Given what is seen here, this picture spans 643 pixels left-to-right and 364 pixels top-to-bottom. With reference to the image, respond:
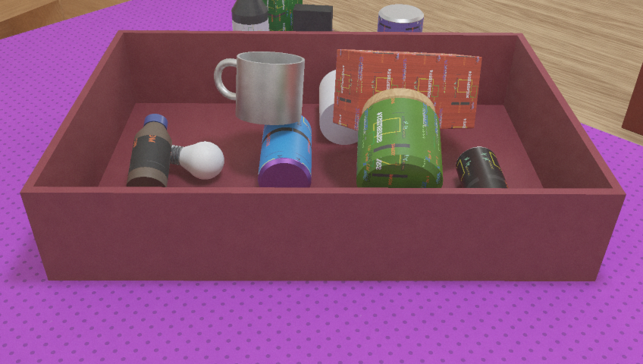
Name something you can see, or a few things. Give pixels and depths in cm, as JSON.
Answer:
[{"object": "jar", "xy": [399, 142], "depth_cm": 65.0}, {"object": "box", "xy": [411, 72], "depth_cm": 78.5}, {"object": "bulb", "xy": [199, 159], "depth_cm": 82.8}, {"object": "mug", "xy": [265, 86], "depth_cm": 79.2}]

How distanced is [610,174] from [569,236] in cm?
7.7

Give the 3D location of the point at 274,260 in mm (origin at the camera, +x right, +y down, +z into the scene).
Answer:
(-51, 84, 697)

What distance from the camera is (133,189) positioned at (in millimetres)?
646

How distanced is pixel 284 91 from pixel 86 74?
0.476m

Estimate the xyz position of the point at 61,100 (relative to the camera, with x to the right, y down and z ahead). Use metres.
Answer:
(-0.412, -0.129, 1.035)

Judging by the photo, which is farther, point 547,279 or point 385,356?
point 547,279

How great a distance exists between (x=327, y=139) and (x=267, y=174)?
0.175m

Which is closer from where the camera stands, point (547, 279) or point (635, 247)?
point (547, 279)

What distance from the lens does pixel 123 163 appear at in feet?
2.917

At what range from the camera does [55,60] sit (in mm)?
1151

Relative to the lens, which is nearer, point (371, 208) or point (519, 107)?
point (371, 208)

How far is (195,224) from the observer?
26.22 inches

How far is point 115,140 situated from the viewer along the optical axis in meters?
0.921

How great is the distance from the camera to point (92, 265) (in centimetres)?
69.8

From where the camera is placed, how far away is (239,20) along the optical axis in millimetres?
1070

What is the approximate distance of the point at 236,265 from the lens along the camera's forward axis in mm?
700

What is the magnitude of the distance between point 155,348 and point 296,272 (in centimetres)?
16.5
